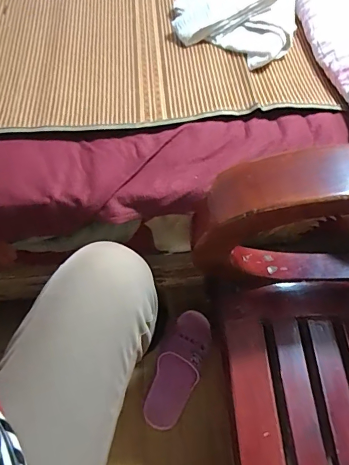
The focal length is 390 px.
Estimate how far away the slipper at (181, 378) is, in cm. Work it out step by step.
Edges: (195, 311), (158, 430)
Real size parallel to the image plane ≈ 25.4 cm
Size in pixels = √((195 - 158)² + (430 - 311)²) = 125 px
Depth = focal length × real size / size in pixels = 390 × 25.4 / 125 = 79.2 cm
